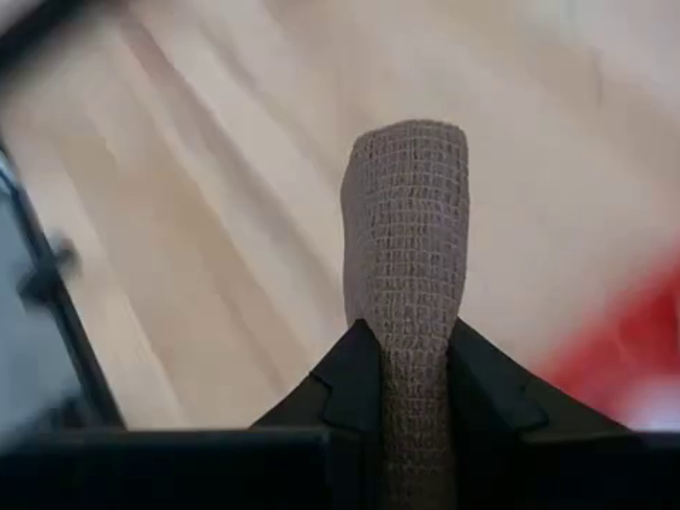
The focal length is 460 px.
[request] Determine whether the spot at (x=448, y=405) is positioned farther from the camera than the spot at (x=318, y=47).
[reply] No
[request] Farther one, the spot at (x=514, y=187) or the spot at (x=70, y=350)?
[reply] The spot at (x=70, y=350)
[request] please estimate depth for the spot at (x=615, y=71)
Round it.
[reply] 30 cm
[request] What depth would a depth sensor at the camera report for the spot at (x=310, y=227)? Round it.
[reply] 33 cm
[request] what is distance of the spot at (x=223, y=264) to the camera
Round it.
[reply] 34 cm
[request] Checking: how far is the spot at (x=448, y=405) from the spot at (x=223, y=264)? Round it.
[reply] 28 cm
